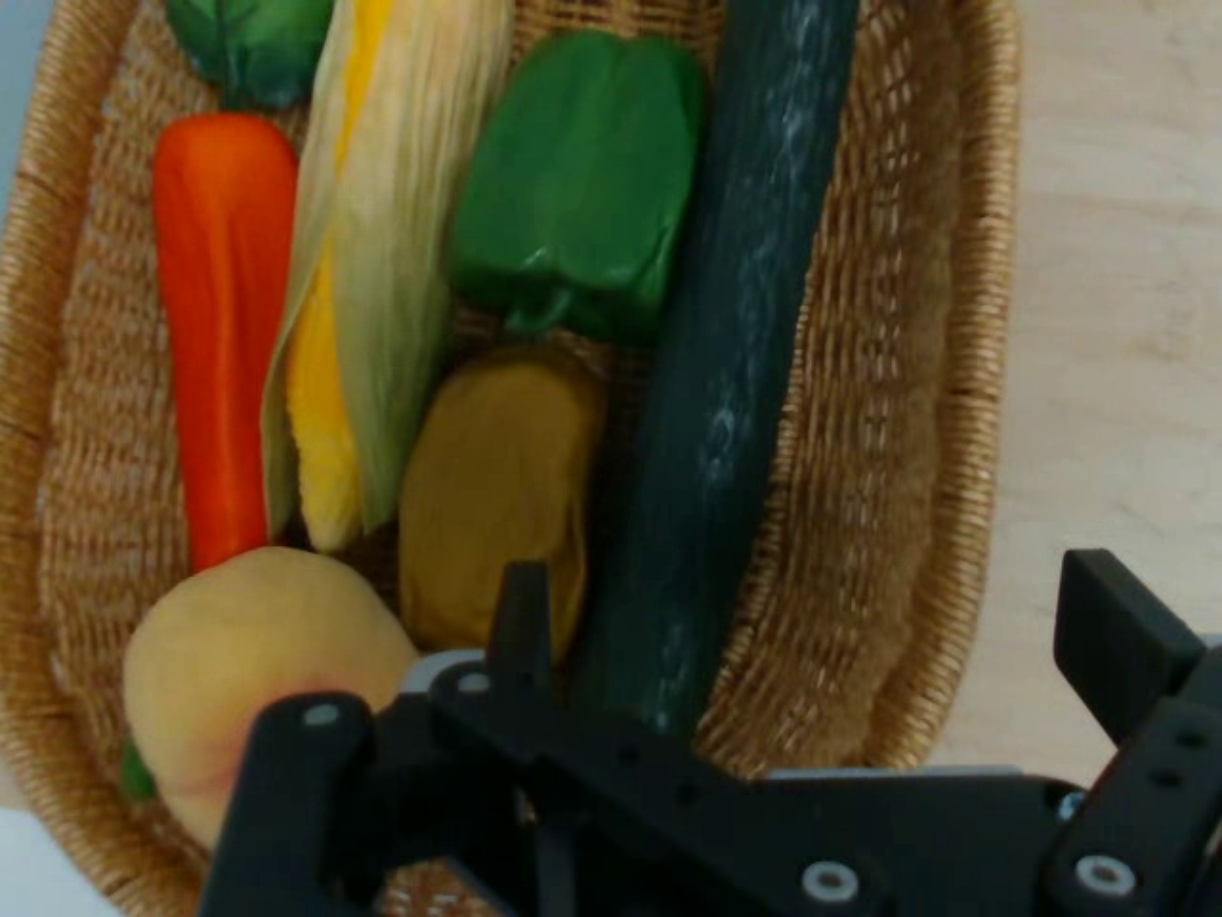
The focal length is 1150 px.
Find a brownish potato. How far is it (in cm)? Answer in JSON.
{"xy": [501, 488], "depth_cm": 31.0}
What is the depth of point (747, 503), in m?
0.309
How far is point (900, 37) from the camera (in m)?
0.349
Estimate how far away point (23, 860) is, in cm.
35.9
